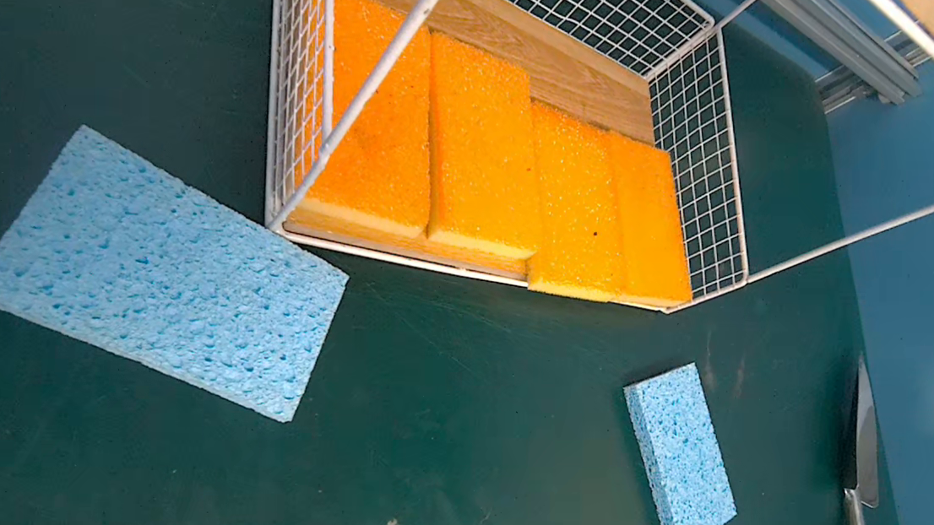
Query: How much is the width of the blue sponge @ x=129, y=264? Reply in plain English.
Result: In reality, the blue sponge @ x=129, y=264 is 0.072 m wide.
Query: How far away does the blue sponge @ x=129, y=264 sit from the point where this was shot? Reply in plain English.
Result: The depth of the blue sponge @ x=129, y=264 is 0.230 m.
